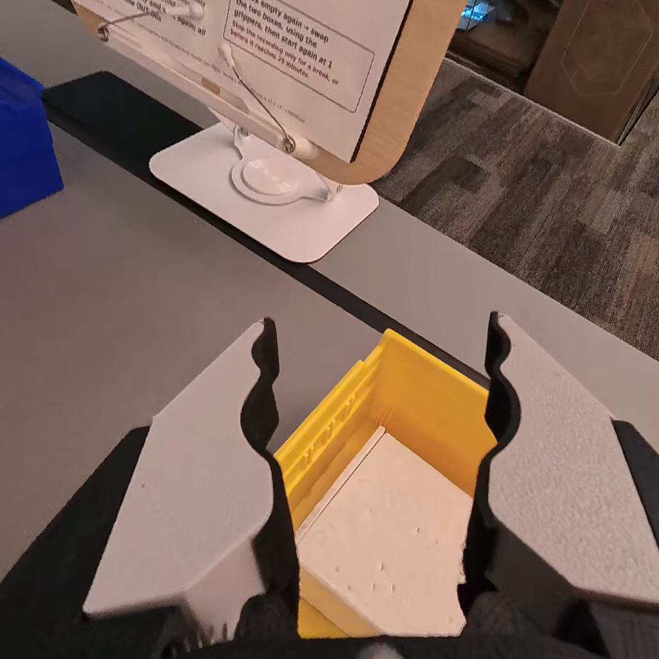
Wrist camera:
What's the distance from my viewpoint to the grey worktop near 51,316 in centimetres? A rough figure will do. -> 41 centimetres
Using depth, how far is the yellow bin near 419,379 from the grey worktop near 51,316 in centimetres? A rough figure will do. -> 31 centimetres
Estimate the camera's range to the spot at pixel 652,220. In centimetres, please. A rough figure will do. -> 191 centimetres
The yellow bin near 419,379 and the spot at pixel 189,445: which one is nearer to the camera? -> the spot at pixel 189,445
Check if the spot at pixel 440,95 is closer to camera than the spot at pixel 123,197. -> no
